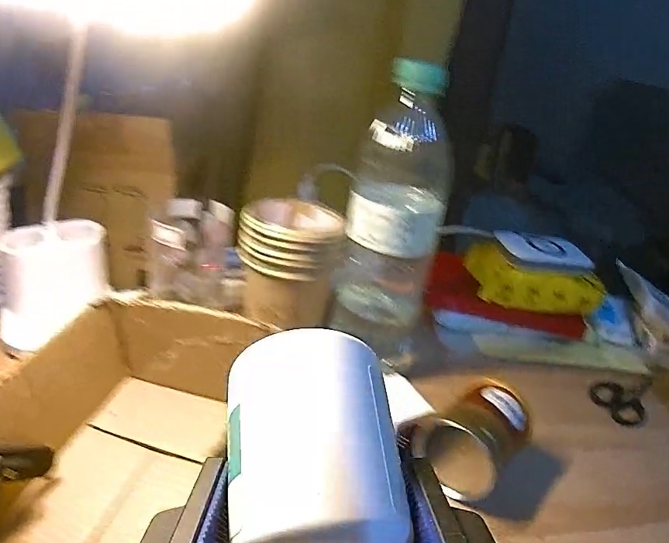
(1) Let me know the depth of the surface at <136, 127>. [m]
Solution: ~0.334m.
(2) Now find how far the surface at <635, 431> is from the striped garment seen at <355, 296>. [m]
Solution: Not in frame.
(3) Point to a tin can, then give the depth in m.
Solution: <479, 434>, 0.247m
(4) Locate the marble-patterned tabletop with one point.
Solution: Not in frame.
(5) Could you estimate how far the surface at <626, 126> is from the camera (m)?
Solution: ~0.563m.
